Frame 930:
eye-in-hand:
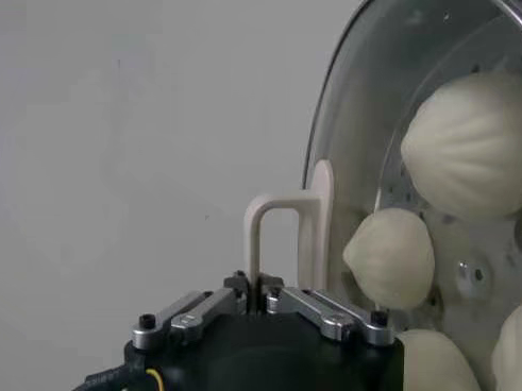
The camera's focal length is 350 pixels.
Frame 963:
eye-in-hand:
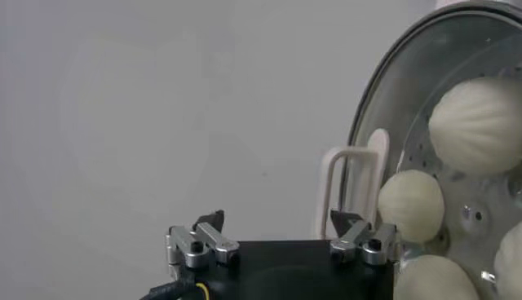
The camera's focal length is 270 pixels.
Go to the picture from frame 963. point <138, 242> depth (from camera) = 58.4 cm
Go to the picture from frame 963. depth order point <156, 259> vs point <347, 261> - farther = point <156, 259>
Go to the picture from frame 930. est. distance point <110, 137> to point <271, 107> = 24.6 cm
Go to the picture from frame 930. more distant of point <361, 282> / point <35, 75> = point <35, 75>
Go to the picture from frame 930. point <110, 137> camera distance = 50.9 cm
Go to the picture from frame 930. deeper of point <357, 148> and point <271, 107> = point <271, 107>
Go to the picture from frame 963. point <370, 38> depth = 55.6 cm
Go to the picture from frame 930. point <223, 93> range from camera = 52.1 cm
